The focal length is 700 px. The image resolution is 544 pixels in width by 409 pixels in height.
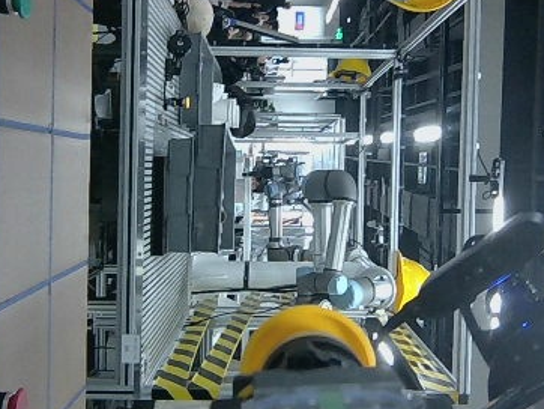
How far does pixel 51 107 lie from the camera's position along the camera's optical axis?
1.116 m

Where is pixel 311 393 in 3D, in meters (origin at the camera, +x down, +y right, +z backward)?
(0.038, 0.008, -0.141)

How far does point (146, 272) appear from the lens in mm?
2061

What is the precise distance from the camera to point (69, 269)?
1.255m

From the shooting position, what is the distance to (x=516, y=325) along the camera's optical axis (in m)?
0.399

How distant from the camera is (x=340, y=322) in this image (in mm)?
193

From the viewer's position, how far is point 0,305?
929 mm

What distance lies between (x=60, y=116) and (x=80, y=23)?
213 mm

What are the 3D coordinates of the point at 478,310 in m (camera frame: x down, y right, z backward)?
(0.063, 0.123, -0.416)

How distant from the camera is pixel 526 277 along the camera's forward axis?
0.415 metres

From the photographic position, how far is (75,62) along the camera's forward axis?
1.244m

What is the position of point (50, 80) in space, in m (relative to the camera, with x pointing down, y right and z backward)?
(-0.197, -0.352, -1.103)

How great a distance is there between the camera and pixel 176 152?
2.152 meters

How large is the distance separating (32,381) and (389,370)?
1.021 metres
